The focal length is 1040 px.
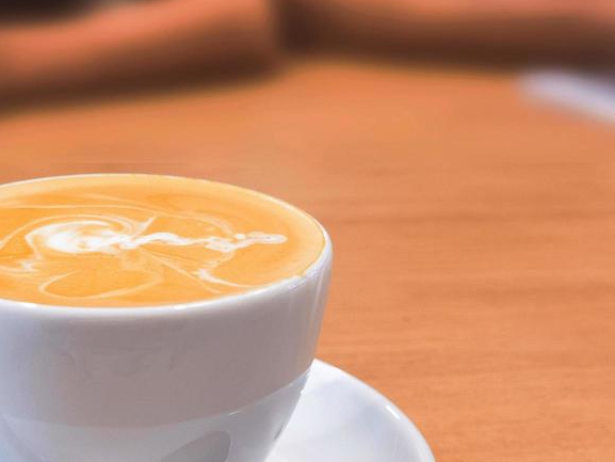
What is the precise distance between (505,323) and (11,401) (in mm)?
325

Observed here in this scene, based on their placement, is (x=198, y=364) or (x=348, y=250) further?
(x=348, y=250)

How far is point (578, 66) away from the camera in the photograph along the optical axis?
4.66 feet

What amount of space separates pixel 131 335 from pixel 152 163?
575mm

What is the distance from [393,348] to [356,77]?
764 millimetres

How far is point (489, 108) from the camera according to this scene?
3.65 ft

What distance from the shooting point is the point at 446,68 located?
1.33m

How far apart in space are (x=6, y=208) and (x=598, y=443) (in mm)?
264

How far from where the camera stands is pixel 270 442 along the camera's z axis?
1.14ft

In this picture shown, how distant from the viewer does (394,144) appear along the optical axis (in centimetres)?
93

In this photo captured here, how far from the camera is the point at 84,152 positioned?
88 centimetres

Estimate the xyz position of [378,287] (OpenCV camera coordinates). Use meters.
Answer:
(0.04, 0.03, 0.60)

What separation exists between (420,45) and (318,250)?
1.11 meters

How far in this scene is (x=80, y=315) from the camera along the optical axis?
283 mm

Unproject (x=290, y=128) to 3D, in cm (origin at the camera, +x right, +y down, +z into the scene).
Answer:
(-2, -10, 98)

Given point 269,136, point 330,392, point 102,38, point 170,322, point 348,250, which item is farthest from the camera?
point 102,38

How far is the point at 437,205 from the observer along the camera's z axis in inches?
30.3

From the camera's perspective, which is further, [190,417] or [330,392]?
[330,392]

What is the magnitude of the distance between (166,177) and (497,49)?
42.5 inches

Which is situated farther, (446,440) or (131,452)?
(446,440)

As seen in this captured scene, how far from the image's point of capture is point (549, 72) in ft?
4.37

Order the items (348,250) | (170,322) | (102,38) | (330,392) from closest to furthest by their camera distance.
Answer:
(170,322)
(330,392)
(348,250)
(102,38)

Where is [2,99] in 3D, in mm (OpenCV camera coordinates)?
(-343, -148, 1139)
